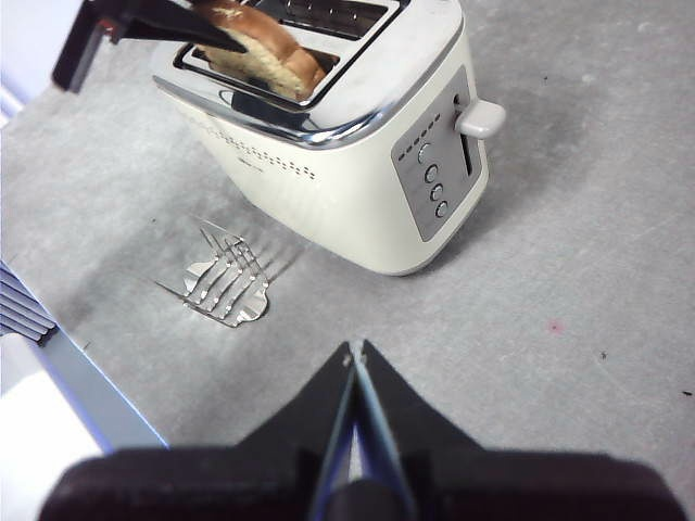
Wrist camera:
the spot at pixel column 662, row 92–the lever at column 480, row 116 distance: 225 mm
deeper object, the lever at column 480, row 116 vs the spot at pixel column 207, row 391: the spot at pixel column 207, row 391
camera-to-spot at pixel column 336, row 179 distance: 313 mm
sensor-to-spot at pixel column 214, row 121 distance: 355 mm
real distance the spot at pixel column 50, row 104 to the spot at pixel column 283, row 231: 557 mm
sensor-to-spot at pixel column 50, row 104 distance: 790 mm
